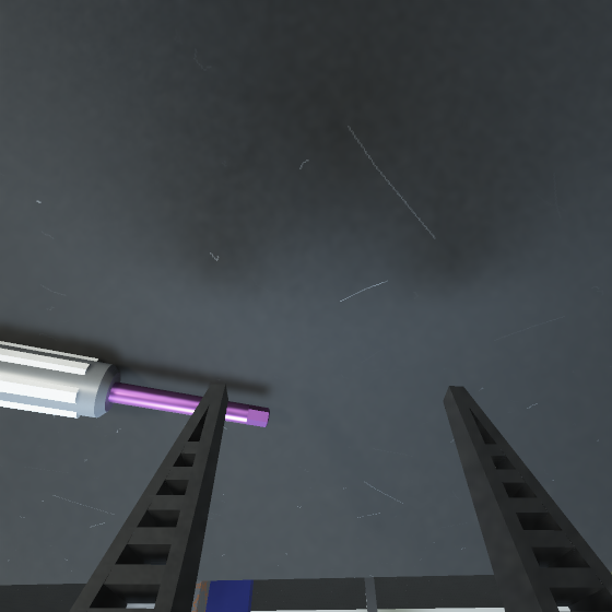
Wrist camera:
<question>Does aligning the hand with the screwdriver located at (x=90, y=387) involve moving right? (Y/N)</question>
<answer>N</answer>
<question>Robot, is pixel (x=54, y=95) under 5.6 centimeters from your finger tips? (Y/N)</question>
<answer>N</answer>
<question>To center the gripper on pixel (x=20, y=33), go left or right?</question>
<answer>left</answer>
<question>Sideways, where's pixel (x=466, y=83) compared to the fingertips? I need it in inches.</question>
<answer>right 1.2 inches</answer>
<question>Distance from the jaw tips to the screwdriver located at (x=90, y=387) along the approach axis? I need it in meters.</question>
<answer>approx. 0.023 meters</answer>
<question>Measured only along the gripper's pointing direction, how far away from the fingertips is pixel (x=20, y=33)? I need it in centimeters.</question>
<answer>approx. 3.9 centimeters</answer>
